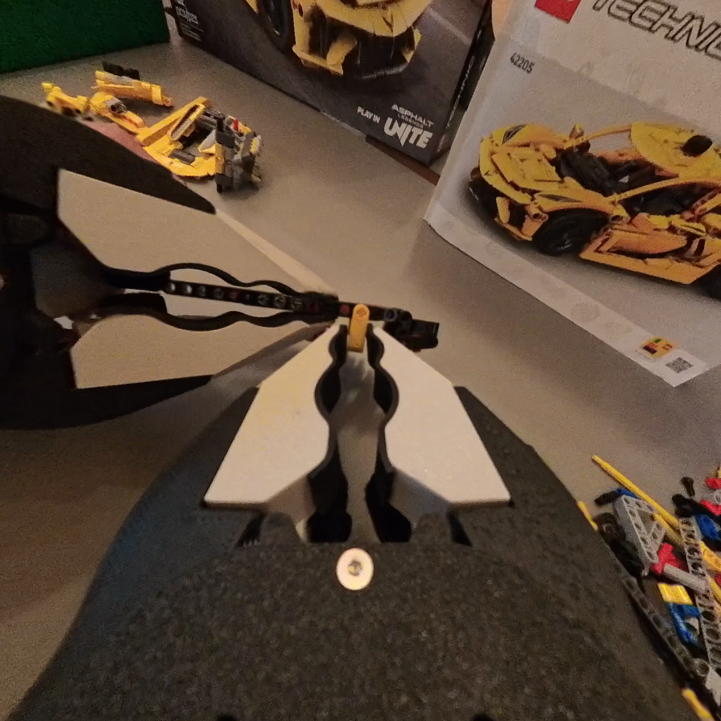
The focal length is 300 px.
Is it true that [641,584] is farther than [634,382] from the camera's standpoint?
No

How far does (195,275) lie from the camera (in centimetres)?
24.2

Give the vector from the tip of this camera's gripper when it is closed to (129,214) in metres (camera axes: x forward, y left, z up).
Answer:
(-0.057, 0.072, 0.031)

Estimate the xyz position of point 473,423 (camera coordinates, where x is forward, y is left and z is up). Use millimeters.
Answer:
(83, -31, -17)

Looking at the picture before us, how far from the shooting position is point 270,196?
0.296 meters

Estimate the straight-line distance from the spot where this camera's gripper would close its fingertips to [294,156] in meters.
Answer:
0.281

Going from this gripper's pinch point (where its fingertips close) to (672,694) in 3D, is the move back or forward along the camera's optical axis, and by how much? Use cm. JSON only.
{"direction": "back", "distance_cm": 11.2}

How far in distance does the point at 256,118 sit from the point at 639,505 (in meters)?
0.507

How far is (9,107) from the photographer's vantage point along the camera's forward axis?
0.077m

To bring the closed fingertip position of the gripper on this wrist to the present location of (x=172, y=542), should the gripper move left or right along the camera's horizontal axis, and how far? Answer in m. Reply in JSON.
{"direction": "left", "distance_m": 0.034}

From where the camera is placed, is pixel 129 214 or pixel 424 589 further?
pixel 129 214

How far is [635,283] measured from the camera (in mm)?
234

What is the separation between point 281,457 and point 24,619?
0.185 meters

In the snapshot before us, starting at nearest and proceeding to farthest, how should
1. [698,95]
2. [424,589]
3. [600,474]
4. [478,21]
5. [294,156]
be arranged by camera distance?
[424,589], [698,95], [600,474], [478,21], [294,156]

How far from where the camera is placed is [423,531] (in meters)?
0.058

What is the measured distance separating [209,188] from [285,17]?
20.9 centimetres

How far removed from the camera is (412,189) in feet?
1.088

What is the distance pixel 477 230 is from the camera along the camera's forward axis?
0.909 ft

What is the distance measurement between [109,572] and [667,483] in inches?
12.50

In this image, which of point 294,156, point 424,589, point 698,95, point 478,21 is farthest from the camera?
point 294,156

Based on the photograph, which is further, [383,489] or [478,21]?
[478,21]

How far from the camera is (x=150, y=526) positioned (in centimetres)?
5.9

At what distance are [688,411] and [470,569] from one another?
0.322 metres

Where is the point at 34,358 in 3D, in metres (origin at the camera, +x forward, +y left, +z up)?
(0.092, 0.099, 0.001)

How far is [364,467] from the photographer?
7.70 inches

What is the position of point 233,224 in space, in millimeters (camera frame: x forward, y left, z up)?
(114, 48, 51)

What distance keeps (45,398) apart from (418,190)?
350mm
